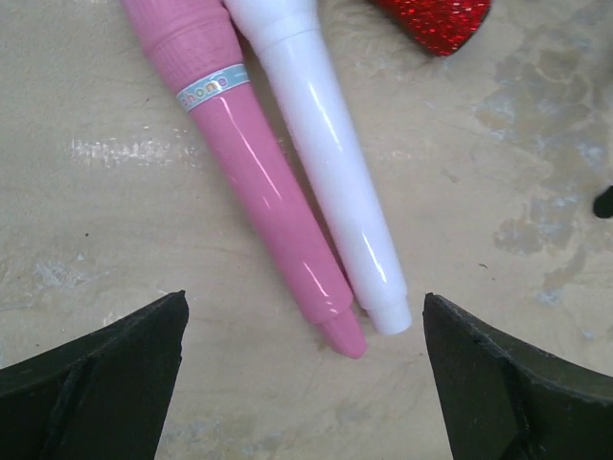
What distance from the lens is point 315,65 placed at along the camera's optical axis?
0.20m

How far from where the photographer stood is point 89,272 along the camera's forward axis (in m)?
0.24

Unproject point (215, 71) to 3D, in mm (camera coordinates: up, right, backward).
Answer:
(73, -41, -191)

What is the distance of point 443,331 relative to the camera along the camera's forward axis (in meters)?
0.12

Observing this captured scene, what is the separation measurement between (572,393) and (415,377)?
0.23 meters

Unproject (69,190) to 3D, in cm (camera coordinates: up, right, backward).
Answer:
(2.2, -12.8, -22.9)

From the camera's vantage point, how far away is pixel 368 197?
0.723ft

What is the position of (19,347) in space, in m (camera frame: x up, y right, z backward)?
(-0.067, -0.162, -0.239)

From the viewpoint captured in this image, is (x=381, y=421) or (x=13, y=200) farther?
(x=381, y=421)

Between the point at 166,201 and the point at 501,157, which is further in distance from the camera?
the point at 501,157

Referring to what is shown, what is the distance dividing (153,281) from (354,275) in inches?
4.58

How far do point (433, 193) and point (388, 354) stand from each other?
110 mm

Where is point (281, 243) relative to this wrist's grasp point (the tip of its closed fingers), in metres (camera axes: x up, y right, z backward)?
(0.018, -0.013, -0.068)

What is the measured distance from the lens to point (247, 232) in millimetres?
245

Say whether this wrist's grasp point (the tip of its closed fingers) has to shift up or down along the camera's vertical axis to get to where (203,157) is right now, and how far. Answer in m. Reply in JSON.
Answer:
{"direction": "up", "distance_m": 0.066}

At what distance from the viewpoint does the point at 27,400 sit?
0.07 meters

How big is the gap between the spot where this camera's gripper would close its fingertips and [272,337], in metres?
0.12

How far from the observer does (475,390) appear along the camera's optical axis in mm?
96

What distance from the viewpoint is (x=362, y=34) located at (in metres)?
0.23

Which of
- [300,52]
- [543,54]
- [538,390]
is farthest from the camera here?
[543,54]

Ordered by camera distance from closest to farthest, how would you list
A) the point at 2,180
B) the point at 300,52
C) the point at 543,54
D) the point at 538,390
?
the point at 538,390
the point at 300,52
the point at 2,180
the point at 543,54

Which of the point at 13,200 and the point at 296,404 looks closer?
the point at 13,200

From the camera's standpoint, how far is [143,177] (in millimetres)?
233

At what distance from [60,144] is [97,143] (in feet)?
0.06

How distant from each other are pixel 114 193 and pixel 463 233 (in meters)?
0.21

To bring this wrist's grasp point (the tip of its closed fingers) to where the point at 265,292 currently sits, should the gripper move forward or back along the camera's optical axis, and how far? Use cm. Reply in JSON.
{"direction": "forward", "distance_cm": 10.4}

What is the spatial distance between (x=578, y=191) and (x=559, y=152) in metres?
0.03
